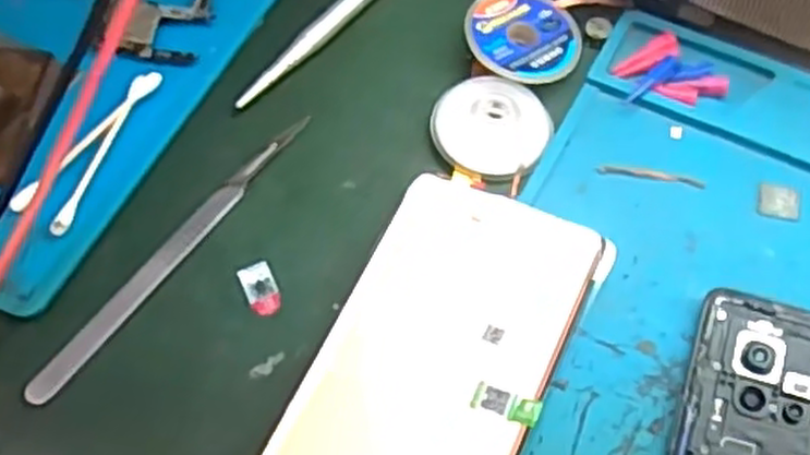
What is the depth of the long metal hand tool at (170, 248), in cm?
29.1
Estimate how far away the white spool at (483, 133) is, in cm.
30.9
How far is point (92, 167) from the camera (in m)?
0.299
